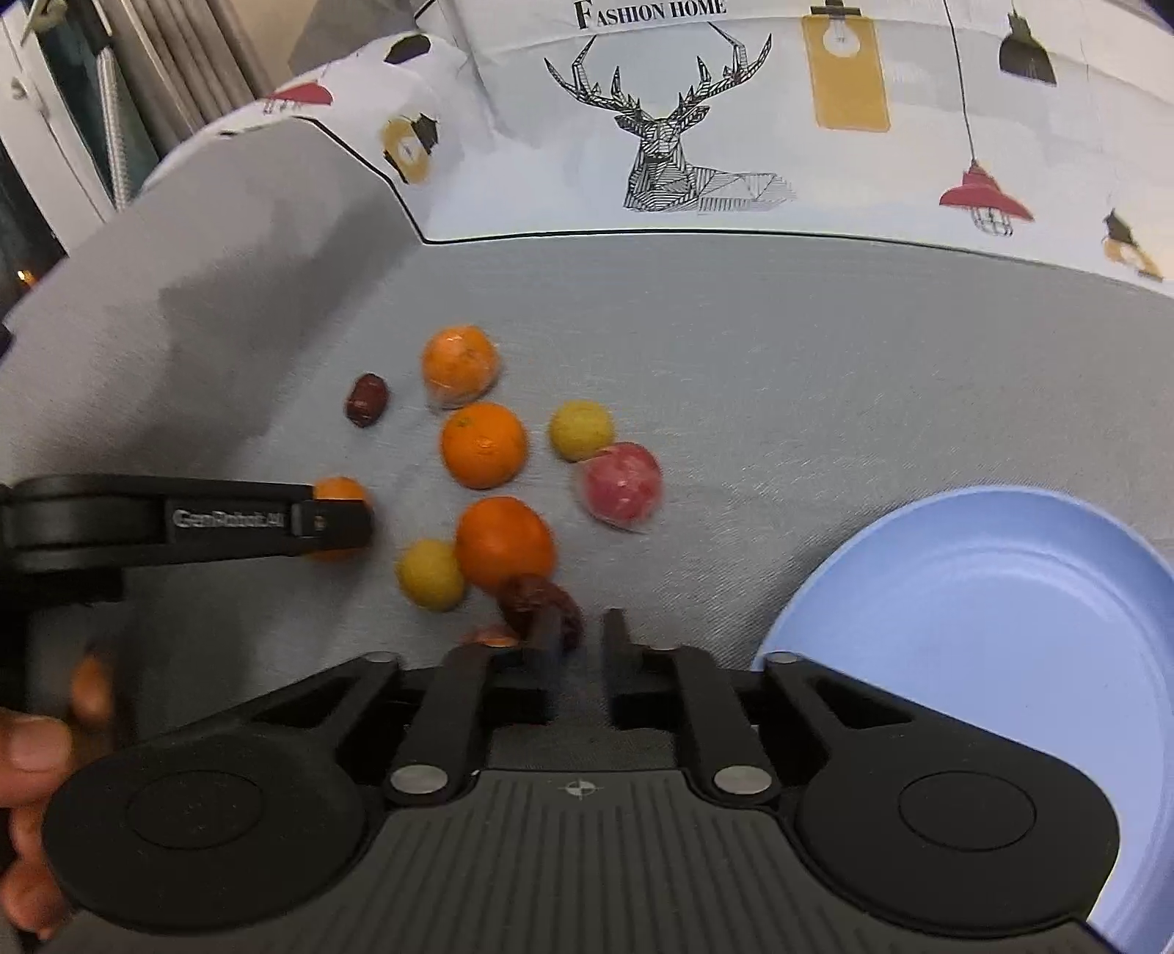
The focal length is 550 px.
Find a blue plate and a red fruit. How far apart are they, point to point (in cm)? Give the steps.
Blue plate: pixel (1012, 610), depth ≈ 14.3 cm
Red fruit: pixel (617, 485), depth ≈ 19.8 cm
Gap across the image ≈ 14.3 cm
Depth gap = 19.8 − 14.3 = 5.5 cm
Total distance = √(gap across the image² + depth gap²) = √(14.3² + 5.5²) = 15.3 cm
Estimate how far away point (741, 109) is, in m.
0.336
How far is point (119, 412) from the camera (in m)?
0.188
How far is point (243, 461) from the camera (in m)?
0.279
